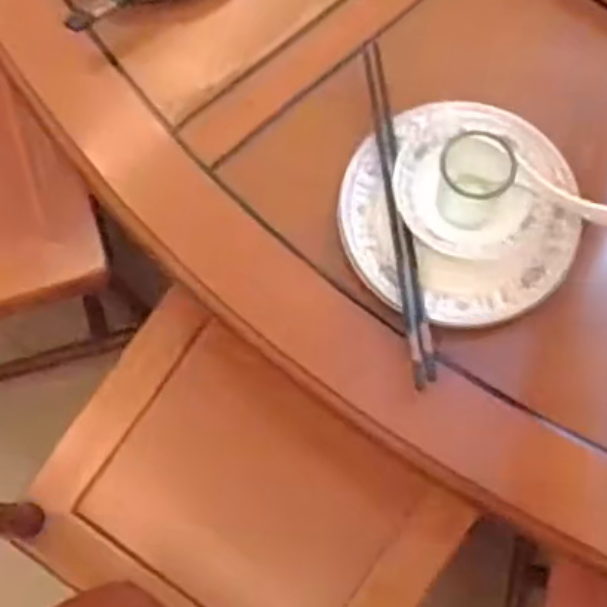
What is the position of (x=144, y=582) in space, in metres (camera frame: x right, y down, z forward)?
(-0.165, 0.293, 0.918)

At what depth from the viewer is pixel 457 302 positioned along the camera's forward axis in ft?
1.996

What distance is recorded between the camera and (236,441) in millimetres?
945

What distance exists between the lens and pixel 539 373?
843mm

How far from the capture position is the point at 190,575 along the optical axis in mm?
920

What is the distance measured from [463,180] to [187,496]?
0.506 metres

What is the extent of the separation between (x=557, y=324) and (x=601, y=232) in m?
0.100

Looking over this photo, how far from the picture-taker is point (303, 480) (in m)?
0.926

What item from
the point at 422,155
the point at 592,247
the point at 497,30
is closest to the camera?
the point at 422,155

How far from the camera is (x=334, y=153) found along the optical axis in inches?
26.06

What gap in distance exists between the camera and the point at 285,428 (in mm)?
938

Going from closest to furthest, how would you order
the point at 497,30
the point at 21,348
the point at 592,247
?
the point at 497,30 < the point at 592,247 < the point at 21,348

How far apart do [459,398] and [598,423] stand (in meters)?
0.152

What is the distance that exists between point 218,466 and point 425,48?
1.614ft

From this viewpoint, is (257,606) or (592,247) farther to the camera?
(257,606)

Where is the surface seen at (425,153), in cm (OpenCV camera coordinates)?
(8.7, -10.7, 60.5)

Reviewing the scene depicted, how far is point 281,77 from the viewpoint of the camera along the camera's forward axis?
68.1 cm

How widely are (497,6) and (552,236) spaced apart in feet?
0.755

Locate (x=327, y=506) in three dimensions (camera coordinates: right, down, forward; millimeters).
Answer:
(27, 216, 913)

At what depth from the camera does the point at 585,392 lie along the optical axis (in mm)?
809

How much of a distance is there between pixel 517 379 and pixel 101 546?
47.0 cm

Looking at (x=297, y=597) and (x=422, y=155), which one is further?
(x=297, y=597)
